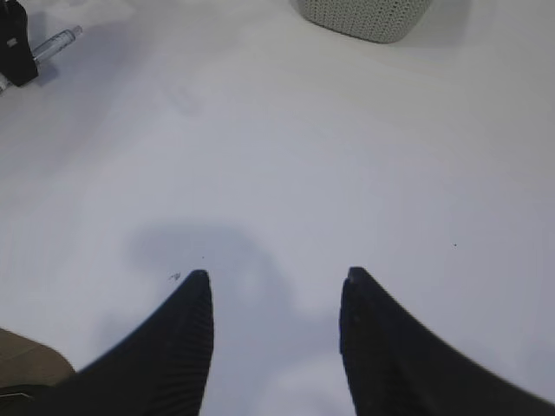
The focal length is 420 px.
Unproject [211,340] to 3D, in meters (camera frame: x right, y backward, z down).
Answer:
(-0.018, -0.114, 0.040)

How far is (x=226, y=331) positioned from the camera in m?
0.300

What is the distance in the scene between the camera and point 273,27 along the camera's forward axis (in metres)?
0.446

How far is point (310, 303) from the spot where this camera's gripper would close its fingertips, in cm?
20.4

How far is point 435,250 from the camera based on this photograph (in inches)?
13.55

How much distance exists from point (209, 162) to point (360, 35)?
0.701 ft

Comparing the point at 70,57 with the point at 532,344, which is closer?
the point at 532,344

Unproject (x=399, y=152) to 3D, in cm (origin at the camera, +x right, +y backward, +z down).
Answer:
(10.9, -38.6, -3.6)

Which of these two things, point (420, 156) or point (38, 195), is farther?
point (420, 156)

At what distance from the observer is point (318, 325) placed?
308 millimetres

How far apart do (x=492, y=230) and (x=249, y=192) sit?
8.10 inches

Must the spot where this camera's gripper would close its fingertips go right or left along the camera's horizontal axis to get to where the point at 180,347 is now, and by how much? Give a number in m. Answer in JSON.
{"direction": "left", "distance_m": 0.019}

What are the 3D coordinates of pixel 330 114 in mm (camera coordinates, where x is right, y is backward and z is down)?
(48, -399, -72)

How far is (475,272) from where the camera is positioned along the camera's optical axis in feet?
1.111

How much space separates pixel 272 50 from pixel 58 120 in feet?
0.688

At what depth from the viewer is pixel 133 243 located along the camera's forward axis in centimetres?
32.4

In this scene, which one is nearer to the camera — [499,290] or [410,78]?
[499,290]

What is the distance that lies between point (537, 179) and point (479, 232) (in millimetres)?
85

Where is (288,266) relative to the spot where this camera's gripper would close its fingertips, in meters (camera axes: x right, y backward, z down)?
(0.008, -0.205, 0.032)

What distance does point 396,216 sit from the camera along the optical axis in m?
0.355

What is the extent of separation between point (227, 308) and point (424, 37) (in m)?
0.350

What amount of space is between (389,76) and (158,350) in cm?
40.1

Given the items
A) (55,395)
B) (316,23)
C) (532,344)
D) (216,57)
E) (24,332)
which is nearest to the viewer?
(55,395)

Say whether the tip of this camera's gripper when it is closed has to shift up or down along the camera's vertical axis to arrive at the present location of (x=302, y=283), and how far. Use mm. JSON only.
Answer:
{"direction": "down", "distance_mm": 44}

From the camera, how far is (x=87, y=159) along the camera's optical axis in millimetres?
353

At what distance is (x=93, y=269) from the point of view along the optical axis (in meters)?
0.312

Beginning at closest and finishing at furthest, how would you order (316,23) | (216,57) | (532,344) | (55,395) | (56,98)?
(55,395) < (532,344) < (56,98) < (216,57) < (316,23)
